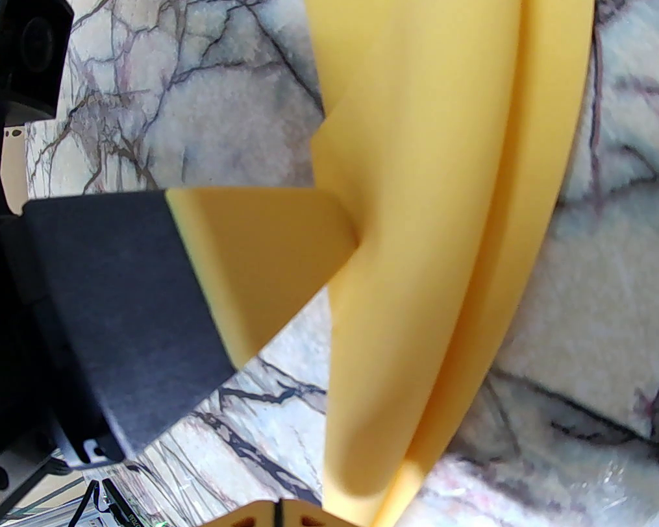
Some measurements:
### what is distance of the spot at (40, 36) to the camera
94 mm

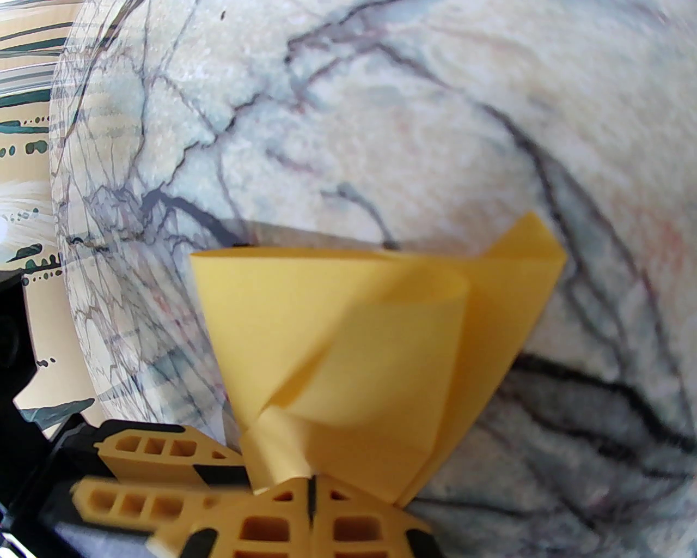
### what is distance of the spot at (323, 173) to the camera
66 mm

